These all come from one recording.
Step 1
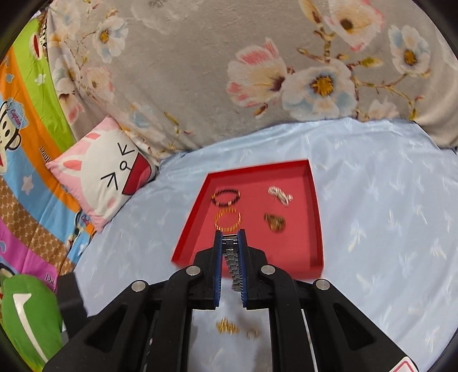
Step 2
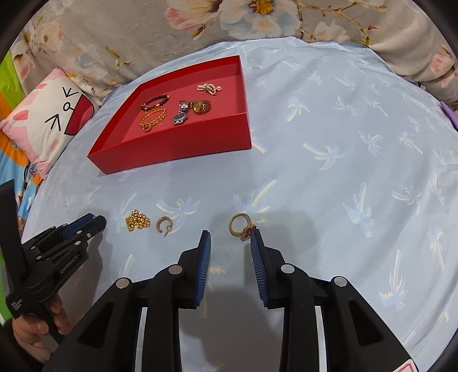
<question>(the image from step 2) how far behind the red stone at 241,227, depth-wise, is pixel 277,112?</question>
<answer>~7.2 centimeters</answer>
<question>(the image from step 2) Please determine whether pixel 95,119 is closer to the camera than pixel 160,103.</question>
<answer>no</answer>
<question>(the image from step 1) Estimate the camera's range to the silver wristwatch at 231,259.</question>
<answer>~12.4 centimeters</answer>
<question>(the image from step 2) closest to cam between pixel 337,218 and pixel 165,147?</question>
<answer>pixel 337,218</answer>
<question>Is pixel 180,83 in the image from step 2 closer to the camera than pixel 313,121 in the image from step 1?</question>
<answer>yes</answer>
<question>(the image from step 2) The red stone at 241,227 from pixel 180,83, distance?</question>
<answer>~35.4 centimeters</answer>
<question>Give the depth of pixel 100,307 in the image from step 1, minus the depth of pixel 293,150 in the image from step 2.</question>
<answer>9.1 centimeters</answer>
